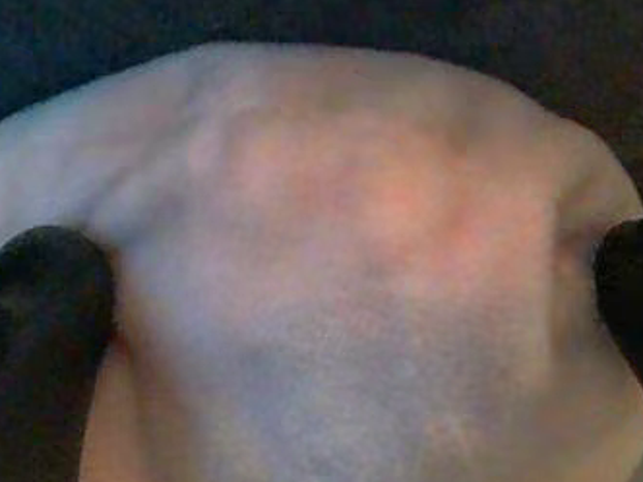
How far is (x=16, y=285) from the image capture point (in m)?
0.08

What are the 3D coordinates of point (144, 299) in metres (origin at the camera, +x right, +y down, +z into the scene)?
(-0.021, 0.007, 0.092)

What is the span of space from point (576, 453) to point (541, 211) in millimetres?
32

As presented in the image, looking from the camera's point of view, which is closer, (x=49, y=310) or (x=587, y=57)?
(x=49, y=310)

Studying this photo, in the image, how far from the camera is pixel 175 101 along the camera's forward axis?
0.313ft

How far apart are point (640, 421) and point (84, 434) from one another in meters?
0.07

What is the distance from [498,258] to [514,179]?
1.0 cm

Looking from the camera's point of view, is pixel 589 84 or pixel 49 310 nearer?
pixel 49 310

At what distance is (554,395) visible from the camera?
3.75 inches

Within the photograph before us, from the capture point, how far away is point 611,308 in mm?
97

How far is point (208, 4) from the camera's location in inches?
3.68

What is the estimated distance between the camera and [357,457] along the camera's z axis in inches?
3.38

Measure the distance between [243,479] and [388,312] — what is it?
0.03 m

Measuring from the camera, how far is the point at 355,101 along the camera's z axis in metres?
0.09

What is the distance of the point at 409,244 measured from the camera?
0.283ft

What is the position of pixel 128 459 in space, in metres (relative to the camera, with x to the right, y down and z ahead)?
(-0.024, 0.027, 0.094)

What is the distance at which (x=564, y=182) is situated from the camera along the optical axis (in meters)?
0.10

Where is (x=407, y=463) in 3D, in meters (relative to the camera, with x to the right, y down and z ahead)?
(0.009, 0.025, 0.087)

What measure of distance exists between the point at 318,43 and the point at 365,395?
0.04 metres

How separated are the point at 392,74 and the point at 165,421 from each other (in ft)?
0.16
